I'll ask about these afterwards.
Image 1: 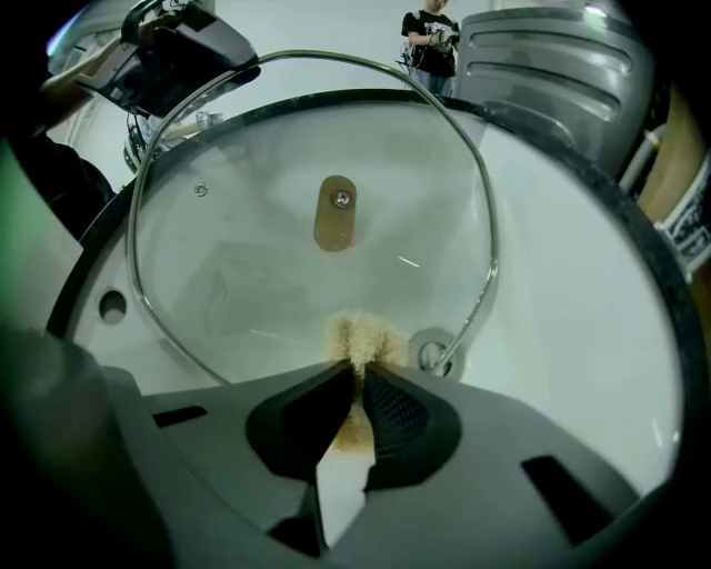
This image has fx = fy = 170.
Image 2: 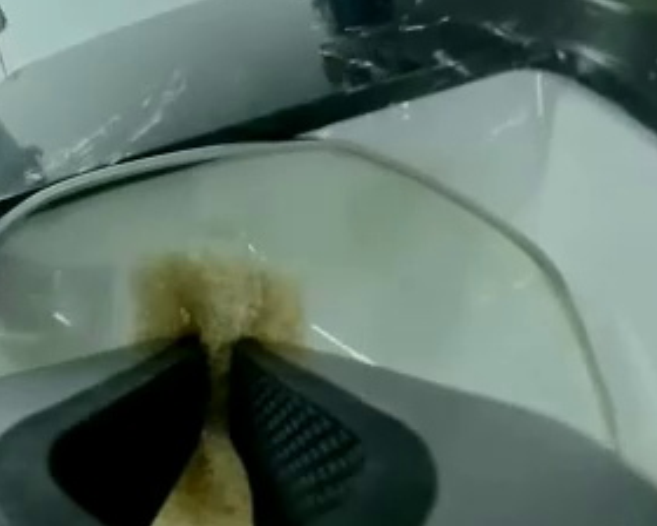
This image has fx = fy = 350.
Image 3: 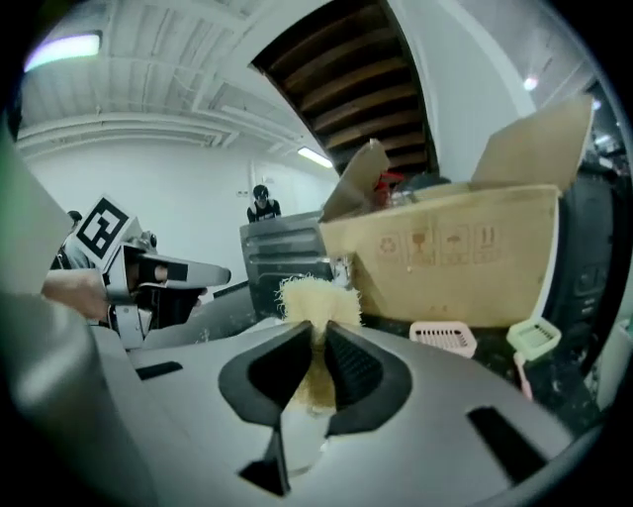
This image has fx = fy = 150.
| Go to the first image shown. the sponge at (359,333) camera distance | 4 in. |
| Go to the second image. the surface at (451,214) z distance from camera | 7 in. |
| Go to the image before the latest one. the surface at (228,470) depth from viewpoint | 5 in. |
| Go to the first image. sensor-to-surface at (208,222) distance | 6 in. |
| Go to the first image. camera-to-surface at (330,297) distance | 6 in. |
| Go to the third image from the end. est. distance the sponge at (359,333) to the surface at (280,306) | 4 in. |
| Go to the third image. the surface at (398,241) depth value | 10 in. |
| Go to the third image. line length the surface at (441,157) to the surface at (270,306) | 77 in. |
